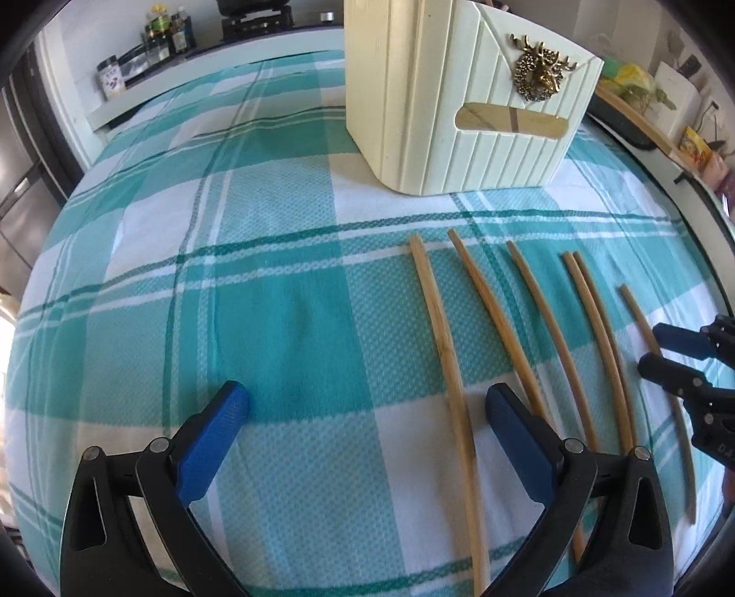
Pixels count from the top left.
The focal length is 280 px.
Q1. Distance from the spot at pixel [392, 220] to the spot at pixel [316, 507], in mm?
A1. ~147 millimetres

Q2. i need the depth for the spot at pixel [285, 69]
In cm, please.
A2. ~32.7 centimetres

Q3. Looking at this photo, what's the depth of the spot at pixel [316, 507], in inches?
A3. ~3.4 inches

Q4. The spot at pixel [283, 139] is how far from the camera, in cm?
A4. ~20.1 centimetres

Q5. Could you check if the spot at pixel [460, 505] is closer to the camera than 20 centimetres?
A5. yes

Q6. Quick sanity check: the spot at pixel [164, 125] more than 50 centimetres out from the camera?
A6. no

